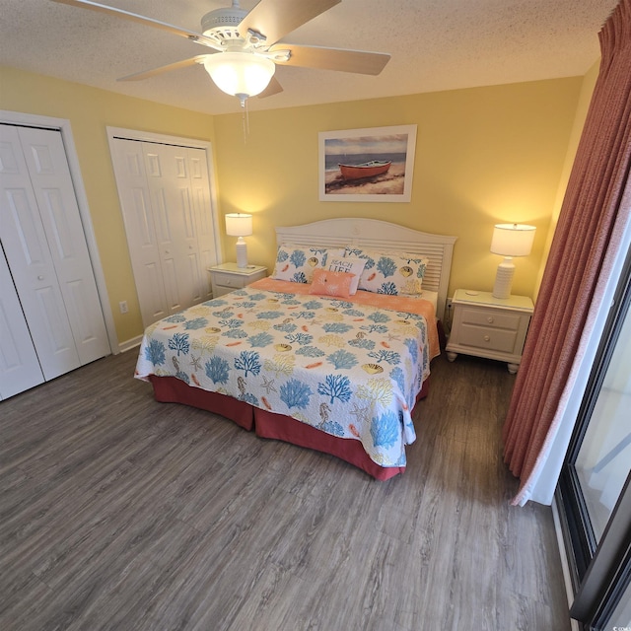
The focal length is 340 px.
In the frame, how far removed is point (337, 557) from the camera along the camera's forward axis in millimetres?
1510

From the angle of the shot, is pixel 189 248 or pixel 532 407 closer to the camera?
pixel 532 407

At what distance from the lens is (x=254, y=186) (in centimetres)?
398

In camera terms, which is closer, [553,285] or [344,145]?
[553,285]

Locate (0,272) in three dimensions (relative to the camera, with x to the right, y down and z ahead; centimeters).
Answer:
(-230, -31, 245)

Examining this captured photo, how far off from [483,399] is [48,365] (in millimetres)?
3571

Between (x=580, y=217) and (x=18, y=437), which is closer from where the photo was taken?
(x=580, y=217)

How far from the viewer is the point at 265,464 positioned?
2.01m

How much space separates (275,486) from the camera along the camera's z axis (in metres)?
1.87

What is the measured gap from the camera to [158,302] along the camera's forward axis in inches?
146

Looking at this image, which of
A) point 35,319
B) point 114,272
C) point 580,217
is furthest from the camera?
point 114,272

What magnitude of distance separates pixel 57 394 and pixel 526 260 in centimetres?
414

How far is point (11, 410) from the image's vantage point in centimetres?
249

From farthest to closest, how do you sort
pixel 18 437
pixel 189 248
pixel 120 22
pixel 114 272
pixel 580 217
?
pixel 189 248 > pixel 114 272 > pixel 18 437 > pixel 120 22 > pixel 580 217

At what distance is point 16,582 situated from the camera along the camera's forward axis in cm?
141

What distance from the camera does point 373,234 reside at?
3.45 metres

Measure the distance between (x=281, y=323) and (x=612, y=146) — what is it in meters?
1.98

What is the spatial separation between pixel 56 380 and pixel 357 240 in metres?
3.06

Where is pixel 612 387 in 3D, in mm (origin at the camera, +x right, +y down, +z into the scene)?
(1469, 358, 1658)

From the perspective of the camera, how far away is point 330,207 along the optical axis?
364 centimetres

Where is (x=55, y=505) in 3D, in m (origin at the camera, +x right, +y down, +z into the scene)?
(-1.36, 0.99, 1.75)

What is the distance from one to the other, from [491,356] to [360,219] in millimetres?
1808

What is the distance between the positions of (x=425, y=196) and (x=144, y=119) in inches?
110
